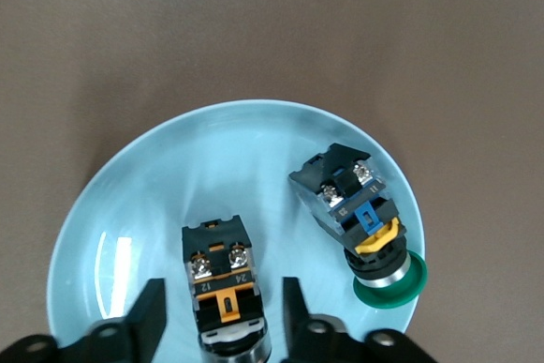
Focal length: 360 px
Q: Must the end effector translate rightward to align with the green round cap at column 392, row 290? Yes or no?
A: yes
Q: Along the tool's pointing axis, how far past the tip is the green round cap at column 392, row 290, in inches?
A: 0.5in
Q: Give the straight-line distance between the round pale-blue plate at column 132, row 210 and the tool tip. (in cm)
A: 5.9cm
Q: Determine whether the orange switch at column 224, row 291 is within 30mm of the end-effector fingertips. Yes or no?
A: yes
